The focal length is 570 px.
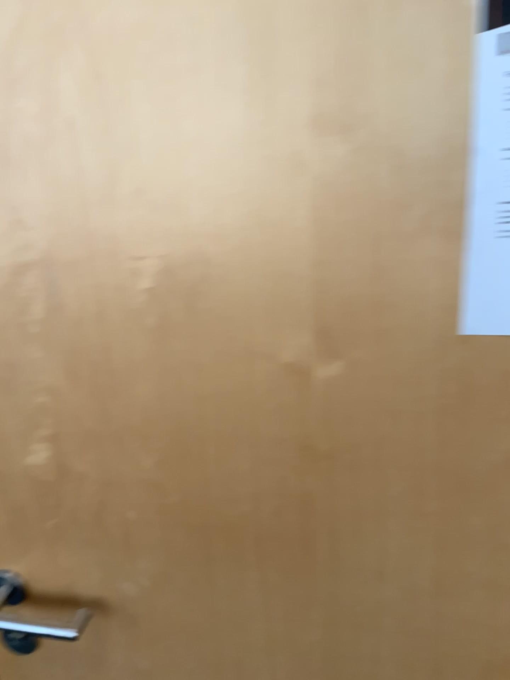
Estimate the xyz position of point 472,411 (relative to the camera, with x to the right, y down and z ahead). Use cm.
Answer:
(22, 8, 57)

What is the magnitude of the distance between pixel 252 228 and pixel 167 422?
0.79ft

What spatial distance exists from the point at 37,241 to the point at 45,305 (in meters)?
0.07

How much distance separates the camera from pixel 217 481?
0.66m

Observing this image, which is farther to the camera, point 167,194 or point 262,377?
point 262,377

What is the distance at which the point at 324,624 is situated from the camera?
696 millimetres

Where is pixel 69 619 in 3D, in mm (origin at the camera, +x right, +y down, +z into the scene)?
(-243, 377, 753)

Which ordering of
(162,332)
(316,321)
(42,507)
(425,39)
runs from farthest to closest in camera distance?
(42,507), (162,332), (316,321), (425,39)

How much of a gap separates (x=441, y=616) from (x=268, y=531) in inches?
8.7

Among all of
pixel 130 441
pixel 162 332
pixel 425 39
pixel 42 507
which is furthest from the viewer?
pixel 42 507

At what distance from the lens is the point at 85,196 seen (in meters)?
0.58

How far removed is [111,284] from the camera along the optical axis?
0.61 meters

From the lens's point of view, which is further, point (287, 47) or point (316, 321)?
point (316, 321)

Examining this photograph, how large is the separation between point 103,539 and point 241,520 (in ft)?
0.60

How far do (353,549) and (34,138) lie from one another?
1.83 feet

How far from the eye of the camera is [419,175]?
1.68 feet

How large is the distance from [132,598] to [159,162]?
544 mm

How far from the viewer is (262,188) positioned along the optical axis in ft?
1.78

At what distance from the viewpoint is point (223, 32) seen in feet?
1.66

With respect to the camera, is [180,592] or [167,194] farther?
[180,592]

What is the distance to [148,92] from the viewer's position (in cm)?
54

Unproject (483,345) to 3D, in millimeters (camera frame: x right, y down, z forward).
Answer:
(220, 12, 548)

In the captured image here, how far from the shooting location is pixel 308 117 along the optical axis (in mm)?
512
